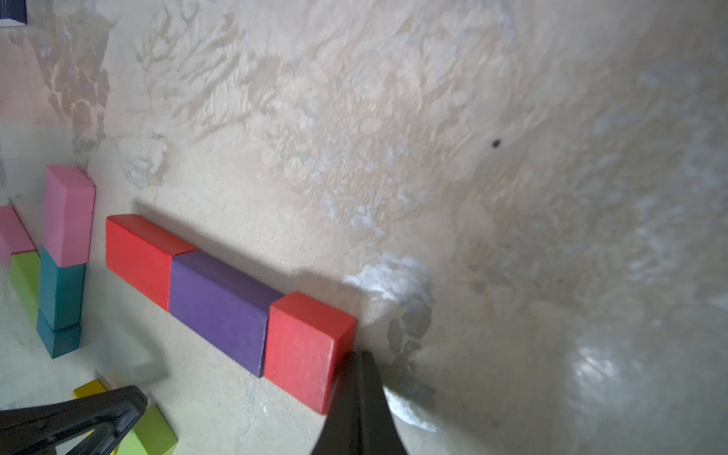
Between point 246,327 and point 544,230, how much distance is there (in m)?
0.108

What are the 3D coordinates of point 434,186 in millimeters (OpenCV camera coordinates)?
(23, -11, 81)

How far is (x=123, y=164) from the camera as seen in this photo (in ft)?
0.512

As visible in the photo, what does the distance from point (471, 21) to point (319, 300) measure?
0.330 feet

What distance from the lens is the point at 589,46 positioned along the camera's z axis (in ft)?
0.202

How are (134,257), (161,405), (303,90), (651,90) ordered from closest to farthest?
1. (651,90)
2. (303,90)
3. (134,257)
4. (161,405)

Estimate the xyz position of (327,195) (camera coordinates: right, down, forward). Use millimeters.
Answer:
(-12, -11, 97)

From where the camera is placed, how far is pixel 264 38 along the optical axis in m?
0.101

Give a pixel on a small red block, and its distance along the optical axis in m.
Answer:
(305, 347), 0.091 m

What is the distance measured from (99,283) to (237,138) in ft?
0.586

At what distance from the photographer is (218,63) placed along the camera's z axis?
0.113 metres

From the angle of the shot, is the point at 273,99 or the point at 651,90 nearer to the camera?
the point at 651,90

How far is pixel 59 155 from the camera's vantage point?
7.56 inches

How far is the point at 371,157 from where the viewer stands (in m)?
0.088

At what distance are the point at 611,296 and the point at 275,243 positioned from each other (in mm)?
112

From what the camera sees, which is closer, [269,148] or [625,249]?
[625,249]

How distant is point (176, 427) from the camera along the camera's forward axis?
0.550 ft

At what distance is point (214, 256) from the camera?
12.9 cm
